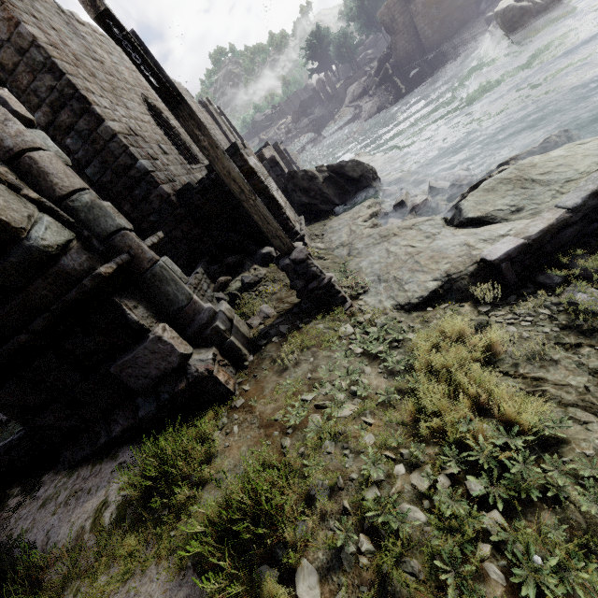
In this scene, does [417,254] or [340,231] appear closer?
[417,254]

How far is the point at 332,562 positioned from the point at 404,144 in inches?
855

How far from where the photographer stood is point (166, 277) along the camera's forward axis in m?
4.52

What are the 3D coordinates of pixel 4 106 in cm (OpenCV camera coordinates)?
(-408, -267, 414)

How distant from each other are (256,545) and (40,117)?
977cm

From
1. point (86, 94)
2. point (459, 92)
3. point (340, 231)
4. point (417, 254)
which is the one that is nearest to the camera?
point (417, 254)

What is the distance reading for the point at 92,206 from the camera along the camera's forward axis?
4.00m

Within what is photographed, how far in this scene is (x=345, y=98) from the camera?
5372 cm

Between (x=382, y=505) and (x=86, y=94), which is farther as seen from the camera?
(x=86, y=94)

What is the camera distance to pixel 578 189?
4.21 meters

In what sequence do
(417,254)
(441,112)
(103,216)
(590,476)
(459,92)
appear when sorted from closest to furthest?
(590,476)
(103,216)
(417,254)
(459,92)
(441,112)

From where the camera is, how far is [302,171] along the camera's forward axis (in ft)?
40.4

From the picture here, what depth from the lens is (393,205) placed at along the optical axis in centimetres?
950

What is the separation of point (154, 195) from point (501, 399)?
8.67m

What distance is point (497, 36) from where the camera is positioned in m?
21.2

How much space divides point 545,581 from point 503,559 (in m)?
0.21

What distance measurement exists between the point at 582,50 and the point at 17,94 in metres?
22.6

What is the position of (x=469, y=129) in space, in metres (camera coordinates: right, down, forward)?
(8.33, -8.29, 14.61)

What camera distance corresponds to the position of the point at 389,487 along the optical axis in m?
2.57

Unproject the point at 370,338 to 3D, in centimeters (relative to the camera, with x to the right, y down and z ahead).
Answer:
(105, 58, 440)

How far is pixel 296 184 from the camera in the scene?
12.6 m

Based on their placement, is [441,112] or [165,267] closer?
[165,267]

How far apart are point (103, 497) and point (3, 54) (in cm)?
928
